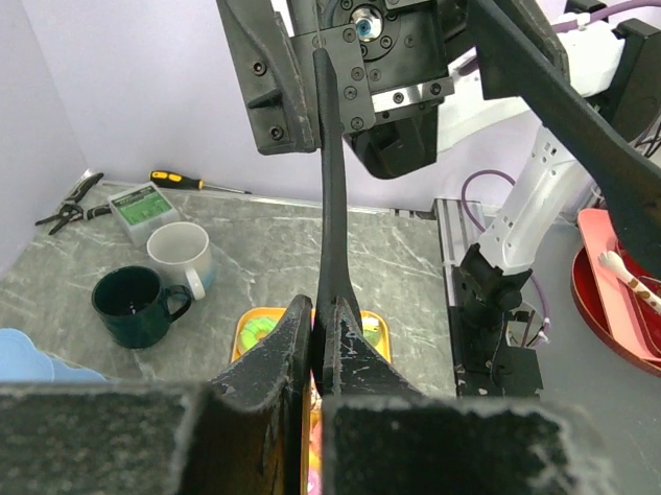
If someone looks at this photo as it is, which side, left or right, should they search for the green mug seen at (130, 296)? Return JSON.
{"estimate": "left"}

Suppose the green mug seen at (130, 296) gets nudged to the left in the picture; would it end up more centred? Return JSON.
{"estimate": "no"}

